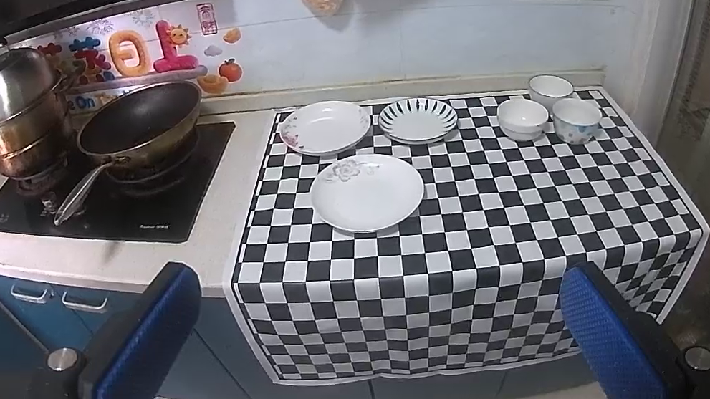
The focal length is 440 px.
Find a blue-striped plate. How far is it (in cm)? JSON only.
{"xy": [419, 120], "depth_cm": 107.1}
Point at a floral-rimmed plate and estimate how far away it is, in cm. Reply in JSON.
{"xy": [324, 127], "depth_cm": 108.7}
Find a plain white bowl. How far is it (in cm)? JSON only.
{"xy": [523, 119], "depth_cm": 98.5}
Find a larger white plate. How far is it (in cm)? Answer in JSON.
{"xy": [367, 192], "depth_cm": 88.2}
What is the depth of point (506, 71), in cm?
115.2
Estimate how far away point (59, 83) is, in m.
0.945
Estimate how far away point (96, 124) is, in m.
0.939
